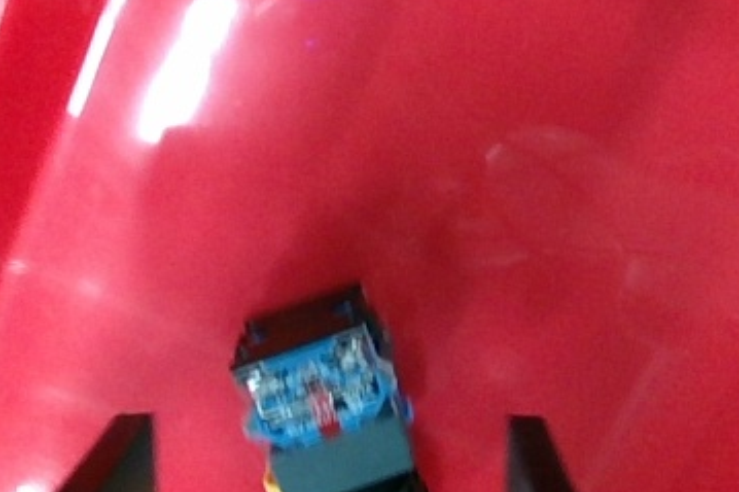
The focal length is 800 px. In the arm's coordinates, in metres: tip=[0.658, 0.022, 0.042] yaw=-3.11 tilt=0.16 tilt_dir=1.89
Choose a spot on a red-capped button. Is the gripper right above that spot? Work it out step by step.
Red-capped button: at (324, 410)
Spot straight below the gripper: (331, 409)
Offset right in the image ≈ -0.002 m
Offset up in the image ≈ 0.000 m
Image right, in the arm's axes = (cos(yaw), sin(yaw)) = (cos(-3.11), sin(-3.11)) = (-1.000, -0.032)
Image up, in the arm's axes = (-sin(yaw), cos(yaw)) = (0.032, -1.000)
Move = offset right * image right + offset up * image up = -0.002 * (-1.000, -0.032) + 0.000 * (0.032, -1.000) = (0.002, 0.000) m
Target = tip + move = (0.658, 0.022) + (0.002, 0.000) = (0.660, 0.022) m
Distance to move = sqrt(0.002^2 + 0.000^2) = 0.002 m
Lined up (within 0.02 m)? 0.002 < 0.02, so yes
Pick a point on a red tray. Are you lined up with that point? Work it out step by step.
Red tray: at (540, 56)
Spot straight below the gripper: (331, 409)
Offset right in the image ≈ 0.052 m
Offset up in the image ≈ 0.073 m
Image right, in the arm's axes = (cos(yaw), sin(yaw)) = (cos(-3.11), sin(-3.11)) = (-1.000, -0.032)
Image up, in the arm's axes = (-sin(yaw), cos(yaw)) = (0.032, -1.000)
Move = offset right * image right + offset up * image up = 0.052 * (-1.000, -0.032) + 0.073 * (0.032, -1.000) = (-0.050, -0.075) m
Target = tip + move = (0.658, 0.022) + (-0.050, -0.075) = (0.608, -0.053) m
Distance to move = sqrt((-0.050)^2 + (-0.075)^2) = 0.090 m
Lined up (within 0.02 m)? 0.090 >= 0.02, so no
